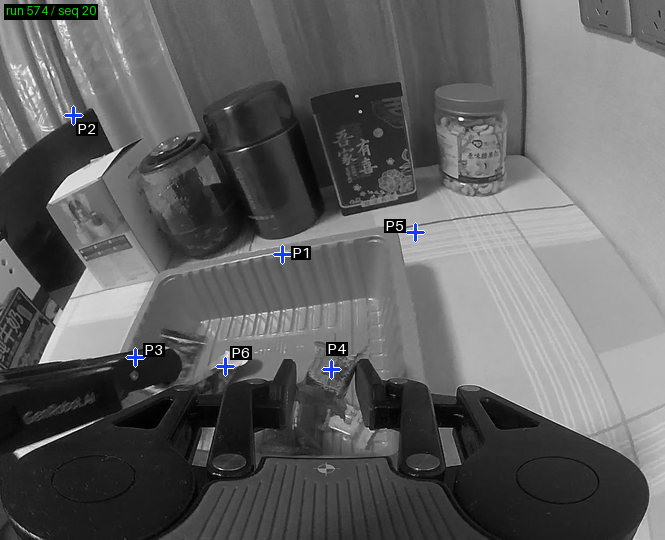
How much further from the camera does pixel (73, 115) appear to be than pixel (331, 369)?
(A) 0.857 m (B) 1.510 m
A
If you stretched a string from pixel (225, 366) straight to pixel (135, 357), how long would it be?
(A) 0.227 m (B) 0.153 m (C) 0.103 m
B
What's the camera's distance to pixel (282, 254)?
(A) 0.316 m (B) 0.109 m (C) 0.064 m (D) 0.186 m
A
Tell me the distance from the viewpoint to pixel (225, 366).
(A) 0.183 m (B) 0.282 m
B
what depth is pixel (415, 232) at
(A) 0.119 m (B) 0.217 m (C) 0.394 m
C
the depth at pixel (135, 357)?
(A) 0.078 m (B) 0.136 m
B
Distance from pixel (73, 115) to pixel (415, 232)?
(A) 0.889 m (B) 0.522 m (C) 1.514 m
C
